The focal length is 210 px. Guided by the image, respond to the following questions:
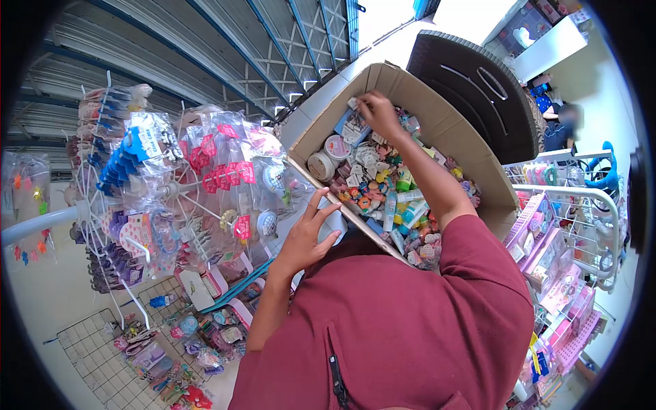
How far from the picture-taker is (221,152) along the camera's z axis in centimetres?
38.9

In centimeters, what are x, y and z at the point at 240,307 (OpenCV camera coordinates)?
(-37.3, 47.9, 80.4)

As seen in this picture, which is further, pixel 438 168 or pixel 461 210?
pixel 438 168

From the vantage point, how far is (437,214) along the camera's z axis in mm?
391

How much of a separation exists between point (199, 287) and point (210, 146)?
714mm

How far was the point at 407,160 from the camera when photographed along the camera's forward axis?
43.0 centimetres

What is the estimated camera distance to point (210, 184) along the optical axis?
1.298 feet

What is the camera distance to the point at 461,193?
0.35 m

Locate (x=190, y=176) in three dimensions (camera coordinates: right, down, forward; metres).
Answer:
(-0.322, -0.058, 0.435)

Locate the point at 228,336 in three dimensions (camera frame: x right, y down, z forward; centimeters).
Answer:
(-45.3, 65.1, 78.1)

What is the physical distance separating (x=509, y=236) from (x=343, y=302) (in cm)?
54.5

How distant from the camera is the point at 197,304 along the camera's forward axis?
2.513 ft

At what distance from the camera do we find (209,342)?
2.430 ft

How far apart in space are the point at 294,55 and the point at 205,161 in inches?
38.54

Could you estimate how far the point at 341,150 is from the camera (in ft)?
1.99

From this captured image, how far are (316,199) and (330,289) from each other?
179 mm

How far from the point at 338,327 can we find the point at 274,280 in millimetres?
197

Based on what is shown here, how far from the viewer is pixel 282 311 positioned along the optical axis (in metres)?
0.38

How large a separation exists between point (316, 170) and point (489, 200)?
562mm
